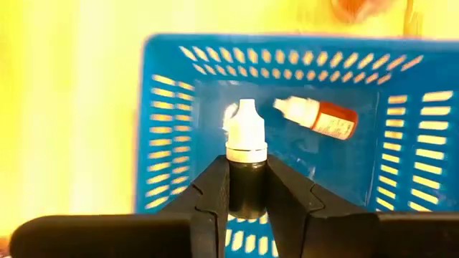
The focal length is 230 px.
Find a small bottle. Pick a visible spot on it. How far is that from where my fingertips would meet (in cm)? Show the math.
Where the fingertips would meet: pixel (250, 167), depth ≈ 10.9 cm
Small bottle: pixel (332, 120), depth ≈ 14.7 cm
Forward = object depth − fingertip depth = 14.7 − 10.9 = 3.8 cm
Right of the fingertips ≈ 5.6 cm
Down from the fingertips ≈ -2.3 cm
Distance = √(forward² + right² + down²) = √(3.8² + 5.6² + (-2.3)²) = 7.1 cm
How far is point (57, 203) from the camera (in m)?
0.190
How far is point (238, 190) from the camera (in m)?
0.092
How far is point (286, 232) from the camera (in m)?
0.075
